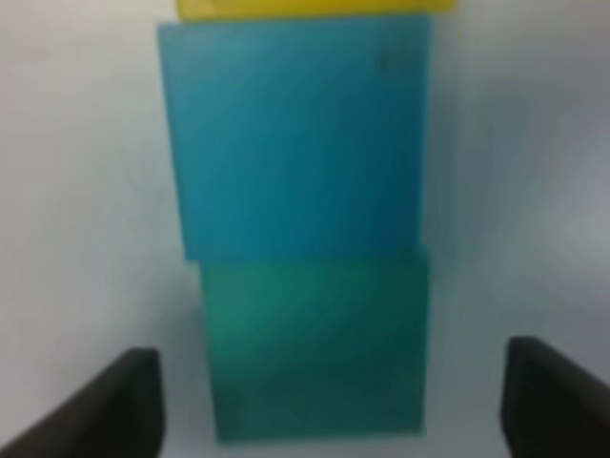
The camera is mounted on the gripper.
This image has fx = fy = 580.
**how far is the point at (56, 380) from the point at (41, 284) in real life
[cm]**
2.6

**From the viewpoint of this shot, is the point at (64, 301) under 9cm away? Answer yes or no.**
no

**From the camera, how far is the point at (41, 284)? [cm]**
13.8

